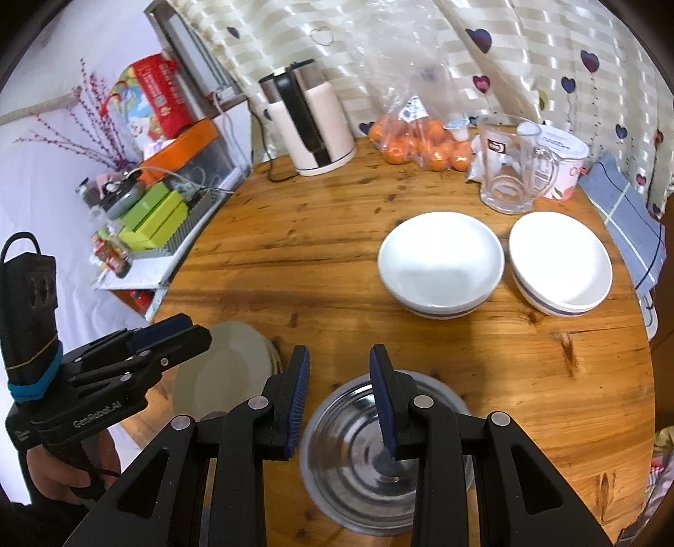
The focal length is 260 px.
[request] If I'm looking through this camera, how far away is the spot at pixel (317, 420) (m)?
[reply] 0.182 meters
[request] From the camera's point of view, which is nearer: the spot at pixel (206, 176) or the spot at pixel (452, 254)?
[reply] the spot at pixel (452, 254)
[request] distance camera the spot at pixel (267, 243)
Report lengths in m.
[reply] 0.413 meters
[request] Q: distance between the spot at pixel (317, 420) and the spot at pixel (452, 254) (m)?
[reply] 0.193 meters
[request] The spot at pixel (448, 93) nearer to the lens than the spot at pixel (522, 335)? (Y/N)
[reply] N
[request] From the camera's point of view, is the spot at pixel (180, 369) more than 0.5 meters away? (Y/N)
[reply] N
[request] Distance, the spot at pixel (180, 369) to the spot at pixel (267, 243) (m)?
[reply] 0.240 meters
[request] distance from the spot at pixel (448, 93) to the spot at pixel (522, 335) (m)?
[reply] 0.430 meters
